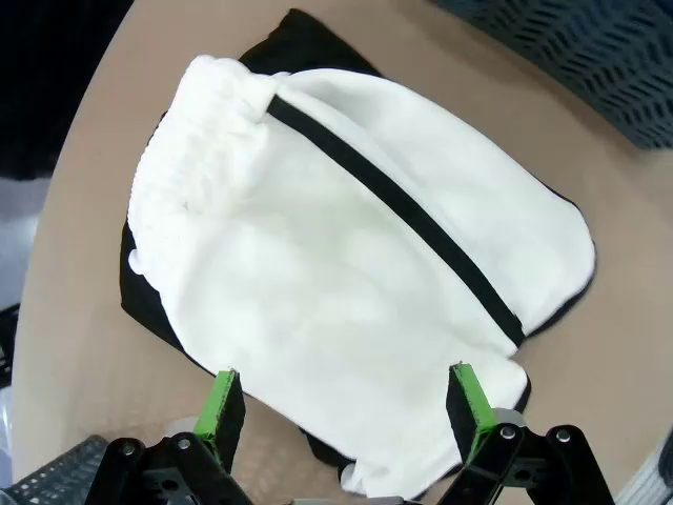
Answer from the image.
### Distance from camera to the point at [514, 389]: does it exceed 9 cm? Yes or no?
Yes.

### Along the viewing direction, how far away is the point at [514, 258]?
18.1 cm.

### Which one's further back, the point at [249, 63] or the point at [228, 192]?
The point at [249, 63].

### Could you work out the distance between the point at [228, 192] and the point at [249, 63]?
9.8 cm.

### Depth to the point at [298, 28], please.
20.0 cm.

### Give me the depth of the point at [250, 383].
17.6 cm.

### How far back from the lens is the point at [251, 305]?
16.6 cm.

